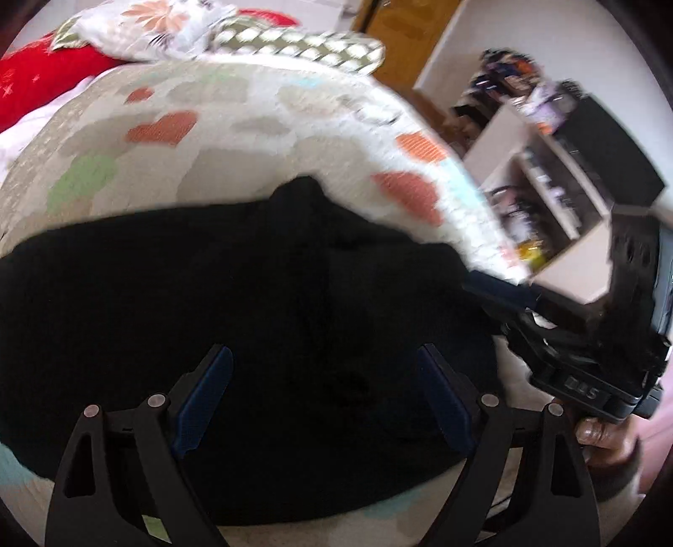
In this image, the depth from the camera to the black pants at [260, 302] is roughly 14 cm.
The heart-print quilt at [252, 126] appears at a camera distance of 26 cm.
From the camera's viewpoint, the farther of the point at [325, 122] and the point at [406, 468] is the point at [325, 122].
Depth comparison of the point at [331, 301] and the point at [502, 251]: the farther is the point at [502, 251].
